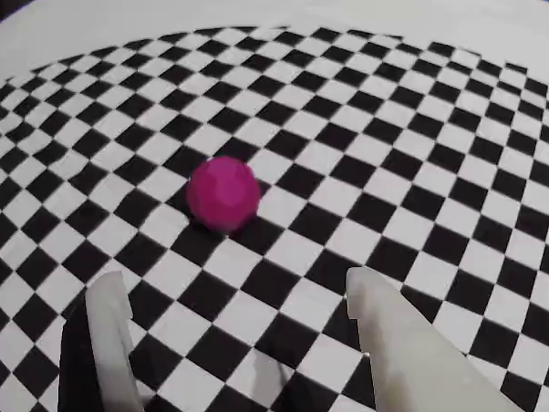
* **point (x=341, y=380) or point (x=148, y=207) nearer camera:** point (x=341, y=380)
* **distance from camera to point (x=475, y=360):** 18.7cm
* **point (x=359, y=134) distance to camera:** 28.1cm
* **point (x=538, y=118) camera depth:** 29.1cm
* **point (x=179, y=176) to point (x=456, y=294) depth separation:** 5.2cm
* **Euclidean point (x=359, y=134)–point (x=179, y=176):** 10.4cm
